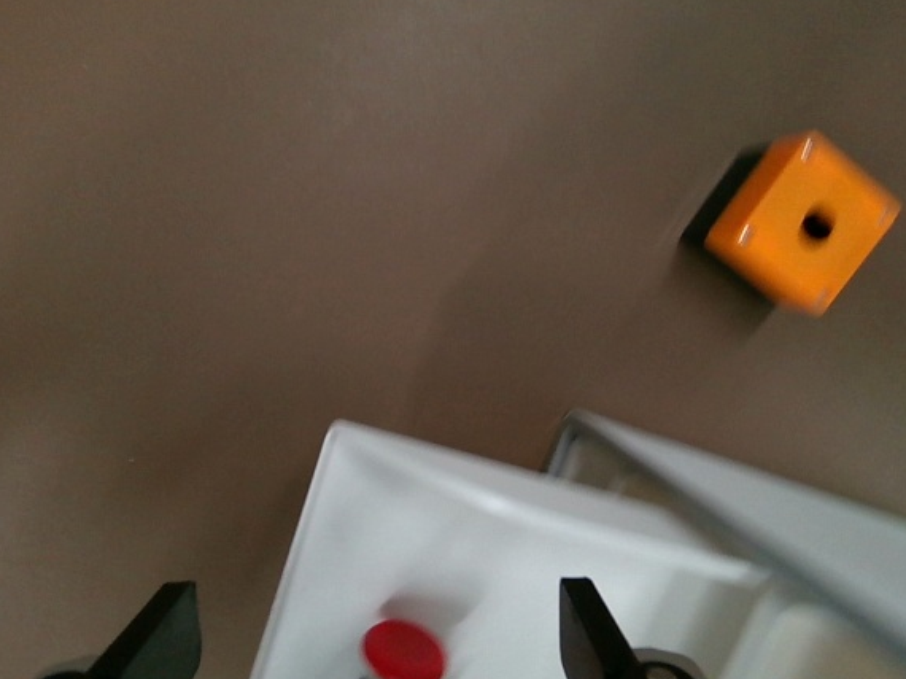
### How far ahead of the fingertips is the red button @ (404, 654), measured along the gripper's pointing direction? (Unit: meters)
0.104 meters

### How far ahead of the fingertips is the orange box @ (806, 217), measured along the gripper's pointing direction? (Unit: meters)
0.219 meters

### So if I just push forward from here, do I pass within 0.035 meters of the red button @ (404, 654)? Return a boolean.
false

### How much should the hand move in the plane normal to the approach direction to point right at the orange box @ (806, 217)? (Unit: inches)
9.7 inches right and 4.9 inches up

